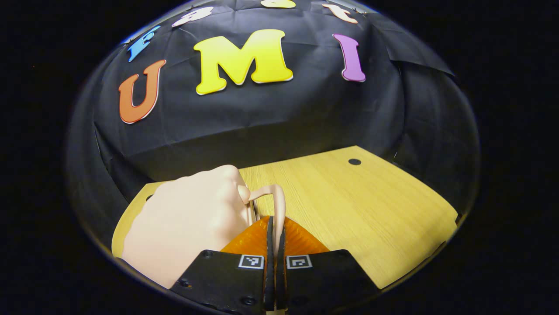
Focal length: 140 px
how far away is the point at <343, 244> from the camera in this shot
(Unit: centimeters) Approx. 18.6 cm
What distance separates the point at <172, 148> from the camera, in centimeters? Approx. 41.3 cm
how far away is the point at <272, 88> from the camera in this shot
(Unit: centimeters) Approx. 40.4 cm
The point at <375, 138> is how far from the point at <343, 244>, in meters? Approx. 0.622 m
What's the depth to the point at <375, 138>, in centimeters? Approx. 57.7 cm
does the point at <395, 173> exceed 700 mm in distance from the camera Nope
